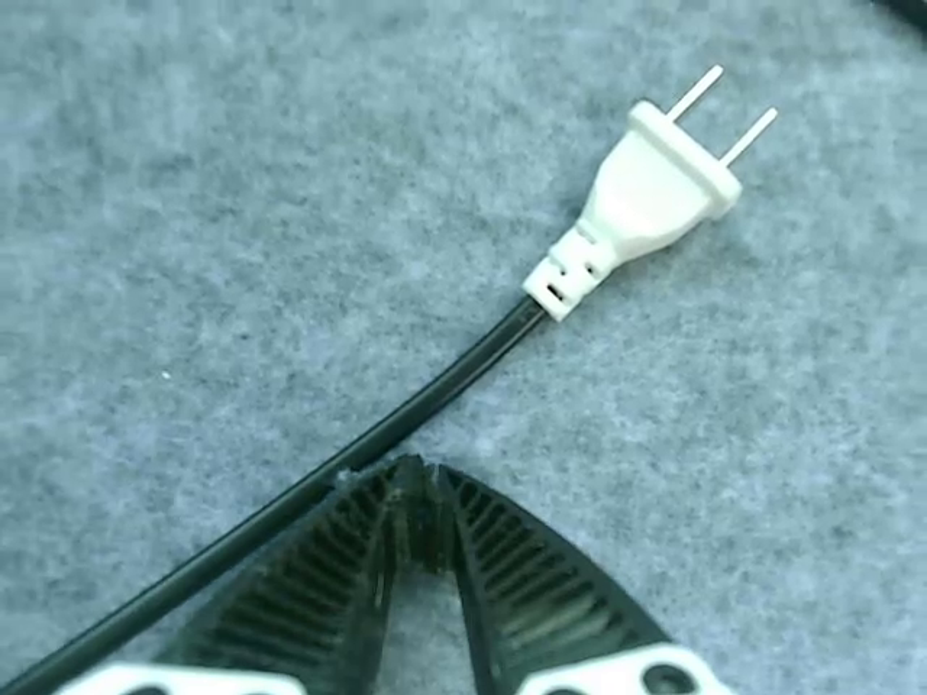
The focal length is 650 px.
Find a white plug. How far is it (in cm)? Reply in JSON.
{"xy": [661, 184], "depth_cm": 11.8}
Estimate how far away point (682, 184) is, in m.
0.118
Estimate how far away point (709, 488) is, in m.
0.128
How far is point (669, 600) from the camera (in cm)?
12.6
